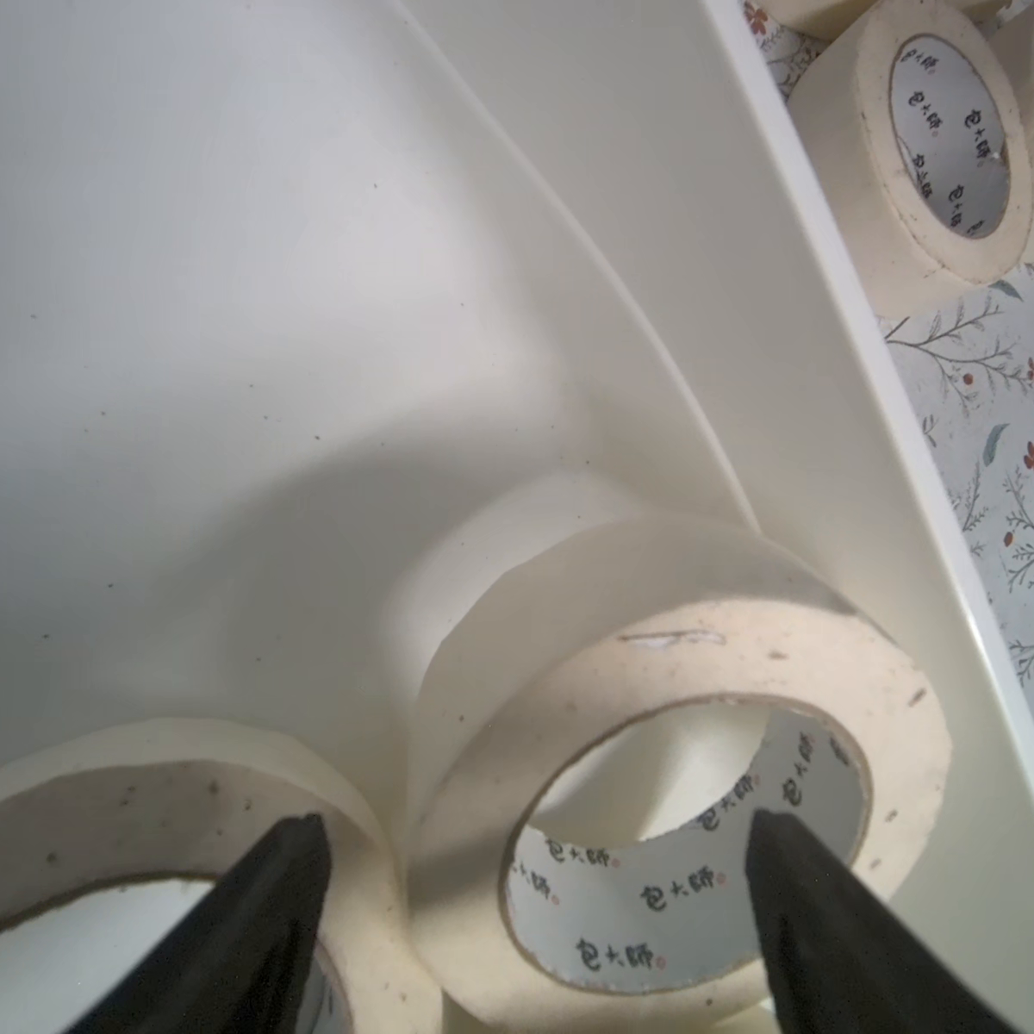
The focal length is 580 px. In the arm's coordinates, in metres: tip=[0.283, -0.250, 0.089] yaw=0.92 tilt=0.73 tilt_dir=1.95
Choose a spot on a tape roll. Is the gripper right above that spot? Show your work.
Tape roll: pixel (678, 681)
Where the gripper would land: (510, 826)
Offset right in the picture ≈ 0.023 m
Offset up in the picture ≈ 0.025 m
Picture right, in the arm's axes = (cos(yaw), sin(yaw)) = (cos(0.92), sin(0.92)) = (0.606, 0.796)
Picture up, in the arm's axes = (-sin(yaw), cos(yaw)) = (-0.796, 0.606)
Move = offset right × picture right + offset up × picture up = 0.023 × (0.606, 0.796) + 0.025 × (-0.796, 0.606) = (-0.006, 0.033) m
New position = tip + move = (0.283, -0.250) + (-0.006, 0.033) = (0.277, -0.217) m
Length of the move = √((-0.006)² + 0.033²) = 0.034 m
Lined up (within 0.02 m)? 0.034 ≥ 0.02, so no
